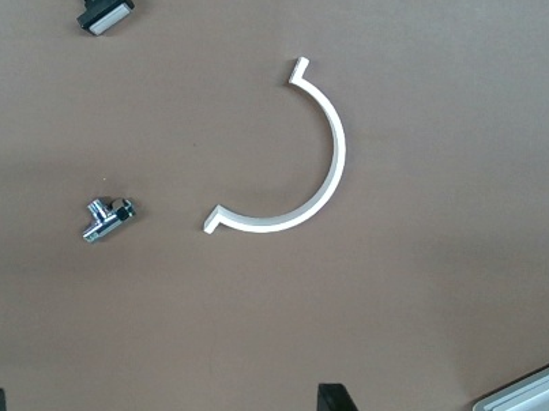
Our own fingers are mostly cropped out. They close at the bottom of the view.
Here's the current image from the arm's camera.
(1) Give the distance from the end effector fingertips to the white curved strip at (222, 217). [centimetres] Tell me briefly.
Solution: It's 37.3 cm.
